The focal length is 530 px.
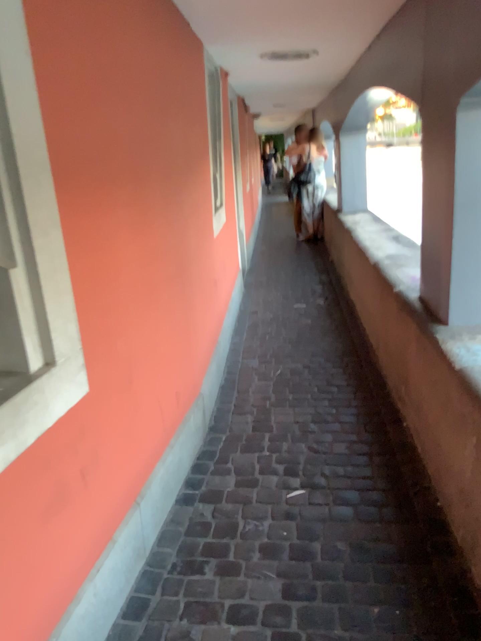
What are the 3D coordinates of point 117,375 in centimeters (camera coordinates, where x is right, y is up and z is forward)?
(-39, -20, 169)

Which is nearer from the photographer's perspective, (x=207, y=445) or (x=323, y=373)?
(x=207, y=445)

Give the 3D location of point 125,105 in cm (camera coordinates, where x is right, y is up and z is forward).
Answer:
(-37, 68, 170)

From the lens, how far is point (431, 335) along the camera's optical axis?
211cm

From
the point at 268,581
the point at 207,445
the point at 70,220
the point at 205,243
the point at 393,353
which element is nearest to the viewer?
the point at 70,220

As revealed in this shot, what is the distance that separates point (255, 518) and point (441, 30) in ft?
6.38

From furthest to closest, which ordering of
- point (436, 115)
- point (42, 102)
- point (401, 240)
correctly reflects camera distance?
point (401, 240) → point (436, 115) → point (42, 102)

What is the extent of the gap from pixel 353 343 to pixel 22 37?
3010 millimetres

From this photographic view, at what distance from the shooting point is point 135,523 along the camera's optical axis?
1764mm

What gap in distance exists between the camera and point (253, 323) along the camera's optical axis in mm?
4340

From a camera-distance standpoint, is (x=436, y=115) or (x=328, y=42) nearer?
(x=436, y=115)

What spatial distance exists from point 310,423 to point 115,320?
4.49ft

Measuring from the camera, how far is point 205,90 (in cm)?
328

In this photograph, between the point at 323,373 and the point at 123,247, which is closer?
the point at 123,247

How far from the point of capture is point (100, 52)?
1513mm

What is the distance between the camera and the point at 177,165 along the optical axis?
230cm

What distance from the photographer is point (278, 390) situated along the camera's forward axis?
3.06 metres

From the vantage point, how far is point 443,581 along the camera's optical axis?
1664 mm

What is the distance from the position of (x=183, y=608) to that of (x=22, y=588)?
606 mm

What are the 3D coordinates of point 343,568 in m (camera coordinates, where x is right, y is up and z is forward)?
(0.34, -0.85, 1.74)

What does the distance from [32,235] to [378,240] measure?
133 inches

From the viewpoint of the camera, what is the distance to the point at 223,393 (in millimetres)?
3061

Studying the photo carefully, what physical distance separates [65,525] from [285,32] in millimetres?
2640
